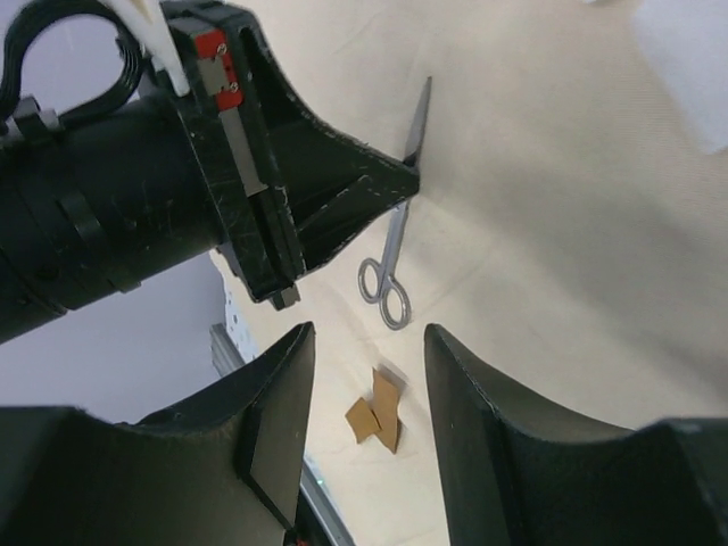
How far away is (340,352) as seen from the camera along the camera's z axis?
332 mm

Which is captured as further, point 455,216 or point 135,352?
point 135,352

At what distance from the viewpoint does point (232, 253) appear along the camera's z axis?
15.2 centimetres

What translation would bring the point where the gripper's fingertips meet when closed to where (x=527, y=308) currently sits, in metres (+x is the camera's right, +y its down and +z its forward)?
(0.064, -0.006, 0.033)

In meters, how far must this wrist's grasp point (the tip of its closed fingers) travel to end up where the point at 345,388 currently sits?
0.198

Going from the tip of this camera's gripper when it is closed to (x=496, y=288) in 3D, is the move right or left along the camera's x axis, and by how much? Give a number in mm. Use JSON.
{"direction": "right", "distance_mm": 55}

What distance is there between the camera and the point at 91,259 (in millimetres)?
132

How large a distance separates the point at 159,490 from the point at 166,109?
0.116m

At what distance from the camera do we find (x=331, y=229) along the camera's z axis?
0.196 m

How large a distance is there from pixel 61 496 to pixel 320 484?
0.434 m

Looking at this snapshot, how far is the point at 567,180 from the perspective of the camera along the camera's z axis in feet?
0.514

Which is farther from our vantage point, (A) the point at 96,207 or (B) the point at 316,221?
(B) the point at 316,221

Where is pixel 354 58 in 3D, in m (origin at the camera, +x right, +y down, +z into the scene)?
(-0.010, -0.122, 0.245)

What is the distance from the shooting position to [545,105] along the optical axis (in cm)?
15.7

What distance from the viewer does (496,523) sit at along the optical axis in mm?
68

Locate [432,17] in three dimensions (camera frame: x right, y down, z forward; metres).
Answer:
(0.026, -0.114, 0.192)

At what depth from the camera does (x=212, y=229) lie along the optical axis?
0.150m

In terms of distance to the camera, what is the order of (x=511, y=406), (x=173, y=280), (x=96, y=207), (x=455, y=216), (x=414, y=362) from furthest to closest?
(x=173, y=280) > (x=414, y=362) > (x=455, y=216) > (x=96, y=207) > (x=511, y=406)

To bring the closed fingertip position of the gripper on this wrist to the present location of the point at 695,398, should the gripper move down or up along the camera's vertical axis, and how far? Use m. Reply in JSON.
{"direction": "down", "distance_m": 0.018}

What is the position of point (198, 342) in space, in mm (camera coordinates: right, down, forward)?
(-267, 96, 681)

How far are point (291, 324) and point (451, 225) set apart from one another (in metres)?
0.232

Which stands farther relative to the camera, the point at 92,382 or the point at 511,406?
the point at 92,382

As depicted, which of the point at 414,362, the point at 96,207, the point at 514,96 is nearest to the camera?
the point at 96,207

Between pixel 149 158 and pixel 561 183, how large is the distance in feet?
0.447

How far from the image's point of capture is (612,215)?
0.146 metres

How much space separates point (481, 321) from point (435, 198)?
6.2 centimetres
